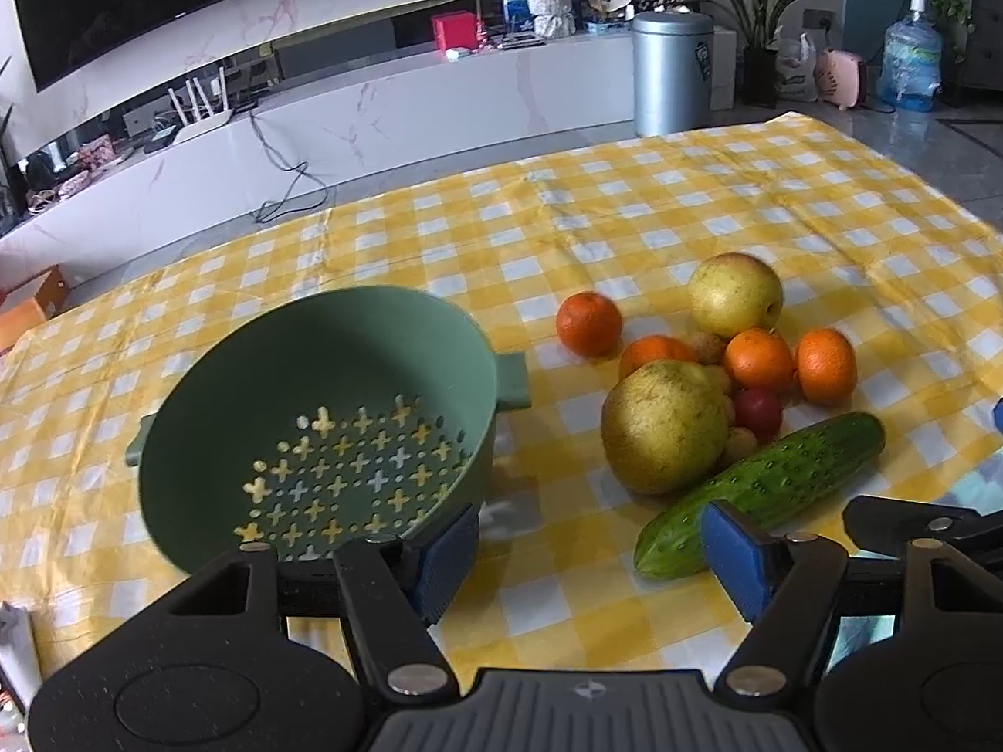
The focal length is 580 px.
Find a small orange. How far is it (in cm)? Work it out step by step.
Position in the image: (587, 317)
Edge pixels: (558, 309), (618, 339)
Size in pixels = √((618 - 558)² + (339 - 309)²) = 67 px
Actual size ≈ 4.4 cm
Depth = focal length · actual size / size in pixels = 580 · 4.4 / 67 = 38.1 cm
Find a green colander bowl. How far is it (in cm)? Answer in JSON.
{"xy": [343, 414], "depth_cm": 34.9}
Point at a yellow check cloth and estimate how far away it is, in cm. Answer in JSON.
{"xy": [953, 321], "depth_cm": 39.7}
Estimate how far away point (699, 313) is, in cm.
37.2
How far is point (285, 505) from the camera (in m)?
0.30
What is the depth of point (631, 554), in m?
0.28
